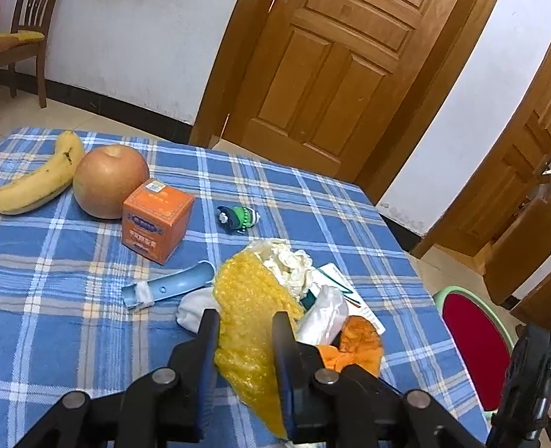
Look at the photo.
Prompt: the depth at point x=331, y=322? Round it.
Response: 21 centimetres

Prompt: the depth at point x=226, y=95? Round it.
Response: 134 centimetres

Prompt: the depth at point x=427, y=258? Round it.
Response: 164 centimetres

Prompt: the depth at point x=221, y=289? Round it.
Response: 13 centimetres

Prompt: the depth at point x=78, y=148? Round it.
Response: 26 centimetres

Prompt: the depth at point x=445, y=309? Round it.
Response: 41 centimetres

